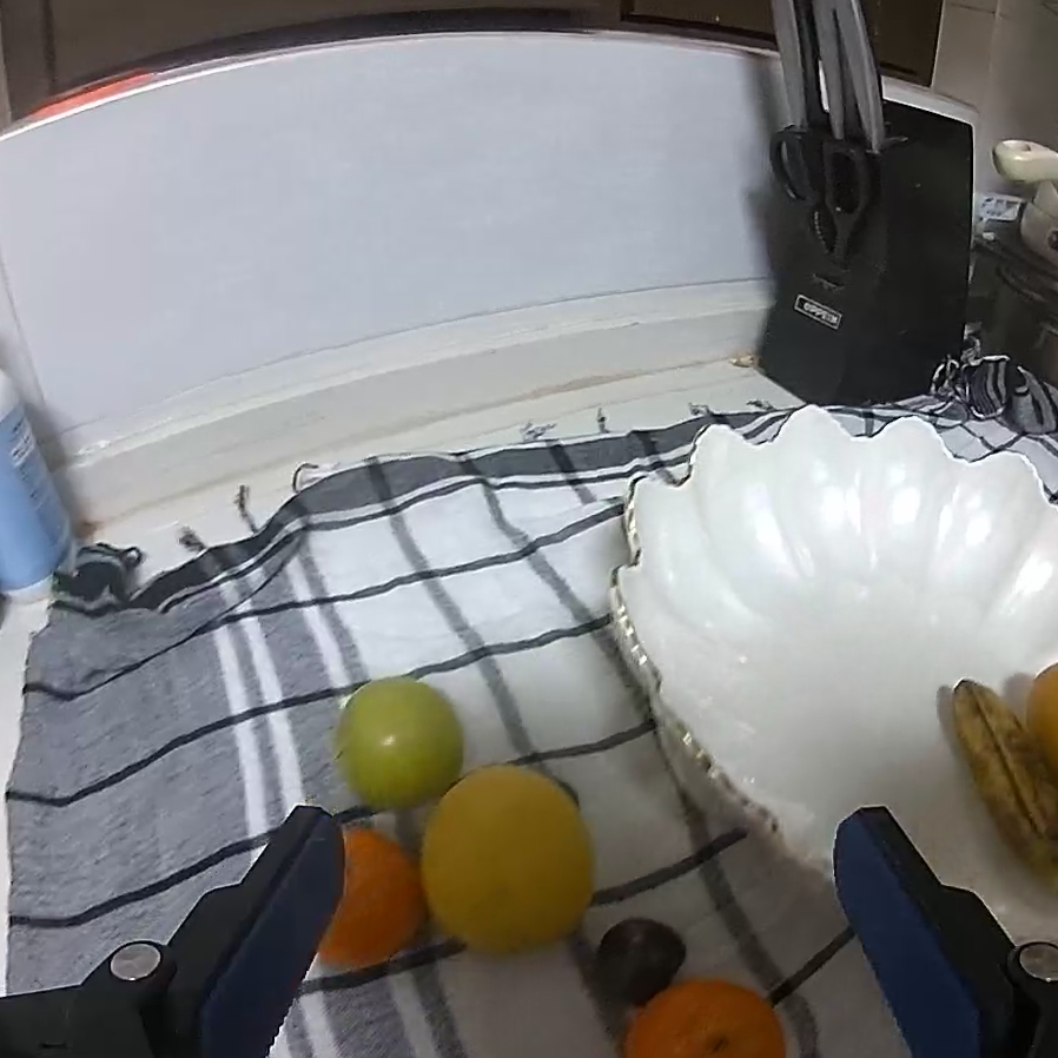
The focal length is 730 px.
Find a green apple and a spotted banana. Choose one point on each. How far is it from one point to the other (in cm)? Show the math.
Green apple: at (401, 739), depth: about 23.9 cm
Spotted banana: at (1009, 782), depth: about 24.2 cm
Difference across the image: about 22.7 cm
Depth difference = 24.2 - 23.9 = 0.3 cm
Total distance = sqrt(difference across the image^2 + depth difference^2) = sqrt(22.7^2 + 0.3^2) = 22.7 cm
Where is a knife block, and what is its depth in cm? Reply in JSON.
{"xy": [871, 269], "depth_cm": 41.8}
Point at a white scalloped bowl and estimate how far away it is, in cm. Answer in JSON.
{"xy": [834, 551], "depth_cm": 35.4}
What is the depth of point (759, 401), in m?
0.494
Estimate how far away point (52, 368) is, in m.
0.313
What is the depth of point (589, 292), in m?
0.469
